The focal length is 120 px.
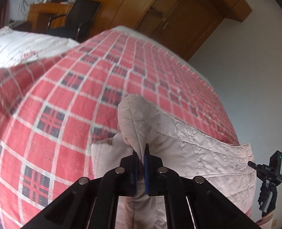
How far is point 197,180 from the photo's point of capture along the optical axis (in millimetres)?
62

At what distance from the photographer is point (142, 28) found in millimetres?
1637

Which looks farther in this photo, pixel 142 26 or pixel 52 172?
pixel 142 26

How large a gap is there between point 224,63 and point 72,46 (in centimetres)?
198.8

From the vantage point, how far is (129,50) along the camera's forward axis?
432mm

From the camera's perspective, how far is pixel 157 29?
1.890 meters

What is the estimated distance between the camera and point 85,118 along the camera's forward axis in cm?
18.2

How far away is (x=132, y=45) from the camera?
1.593 ft

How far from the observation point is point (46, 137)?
12.8 centimetres

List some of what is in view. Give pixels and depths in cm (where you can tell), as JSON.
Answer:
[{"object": "pale beige quilted jacket", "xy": [208, 159]}, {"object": "red plaid cover", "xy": [63, 105], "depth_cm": 17.1}, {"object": "white embroidered quilt", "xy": [21, 46]}]

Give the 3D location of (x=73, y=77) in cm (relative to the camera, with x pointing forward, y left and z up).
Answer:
(21.4, 14.4, 8.0)

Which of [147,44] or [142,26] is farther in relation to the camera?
[142,26]

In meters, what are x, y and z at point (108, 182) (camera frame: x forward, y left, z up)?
(0.061, 0.020, -0.041)

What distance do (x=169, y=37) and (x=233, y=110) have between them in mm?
1856

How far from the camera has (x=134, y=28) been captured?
144.8 cm

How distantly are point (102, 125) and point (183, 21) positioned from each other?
8.516 feet

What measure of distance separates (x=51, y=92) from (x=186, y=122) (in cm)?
34.0

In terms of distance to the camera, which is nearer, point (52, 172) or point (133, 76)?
point (52, 172)
